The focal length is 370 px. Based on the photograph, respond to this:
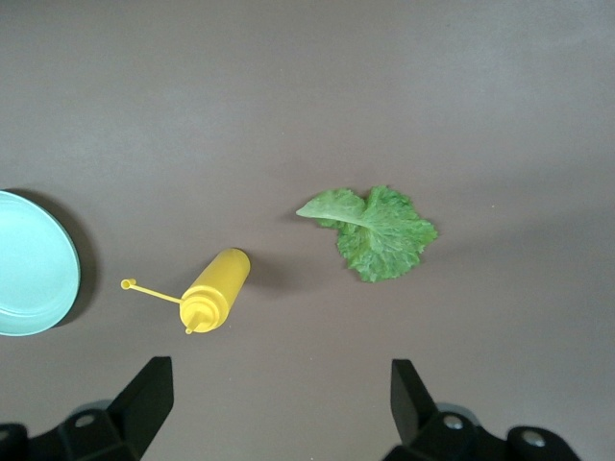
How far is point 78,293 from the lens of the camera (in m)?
0.510

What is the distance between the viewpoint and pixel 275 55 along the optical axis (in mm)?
433

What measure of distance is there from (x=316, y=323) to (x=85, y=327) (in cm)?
32.8

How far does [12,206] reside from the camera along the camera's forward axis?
1.550 feet

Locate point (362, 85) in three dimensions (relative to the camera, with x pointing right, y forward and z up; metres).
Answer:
(0.062, 0.438, 0.173)

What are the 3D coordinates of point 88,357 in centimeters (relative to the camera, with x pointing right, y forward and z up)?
(-32.0, 53.3, -18.2)

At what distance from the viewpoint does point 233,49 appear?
43.3cm

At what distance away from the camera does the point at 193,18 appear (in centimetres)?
42.6

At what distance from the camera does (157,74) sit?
44.1cm

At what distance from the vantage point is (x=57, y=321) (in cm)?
49.1

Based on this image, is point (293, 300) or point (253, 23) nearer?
point (253, 23)

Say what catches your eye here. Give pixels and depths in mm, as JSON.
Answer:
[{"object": "lettuce leaf", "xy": [375, 231], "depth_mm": 456}]

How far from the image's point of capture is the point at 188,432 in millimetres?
557

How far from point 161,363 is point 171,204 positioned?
36.6 centimetres

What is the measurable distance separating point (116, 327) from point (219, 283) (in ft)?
0.799

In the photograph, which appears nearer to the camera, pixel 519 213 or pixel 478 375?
pixel 519 213

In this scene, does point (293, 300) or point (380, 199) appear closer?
point (380, 199)

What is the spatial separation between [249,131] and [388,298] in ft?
0.922
